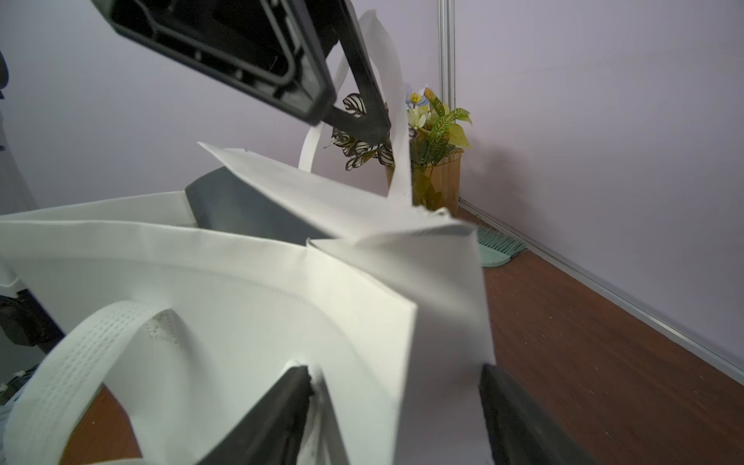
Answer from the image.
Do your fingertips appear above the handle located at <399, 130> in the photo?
No.

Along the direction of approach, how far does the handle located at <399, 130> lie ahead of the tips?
That'd be 4.0 inches.

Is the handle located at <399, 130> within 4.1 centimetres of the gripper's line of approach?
no

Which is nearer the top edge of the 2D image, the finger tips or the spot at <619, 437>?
The finger tips are closer to the top edge than the spot at <619, 437>.

